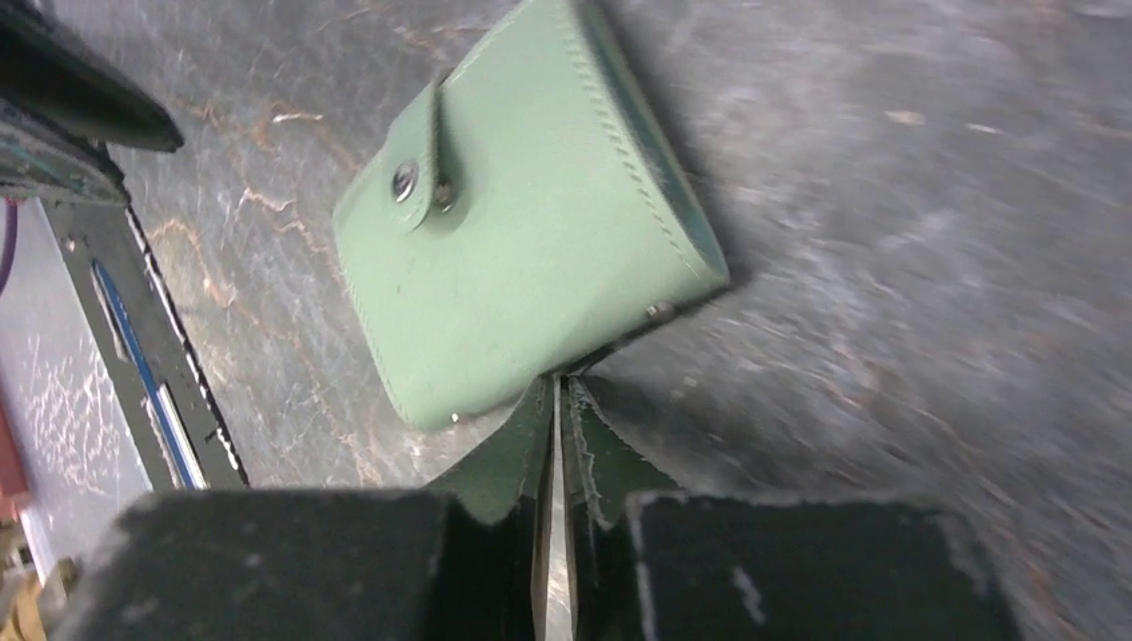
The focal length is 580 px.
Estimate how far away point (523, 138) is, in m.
0.129
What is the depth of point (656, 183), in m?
0.114
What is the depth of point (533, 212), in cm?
13.0
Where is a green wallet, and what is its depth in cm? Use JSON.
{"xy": [525, 234], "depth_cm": 13.2}
